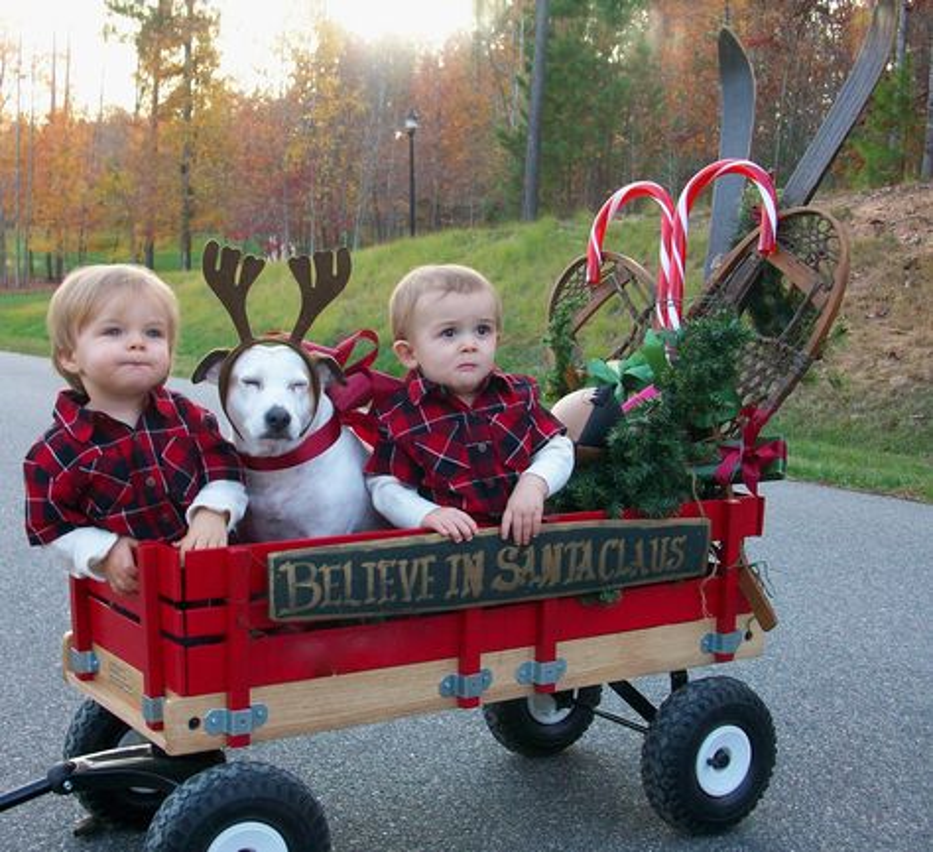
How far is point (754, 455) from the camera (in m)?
3.443
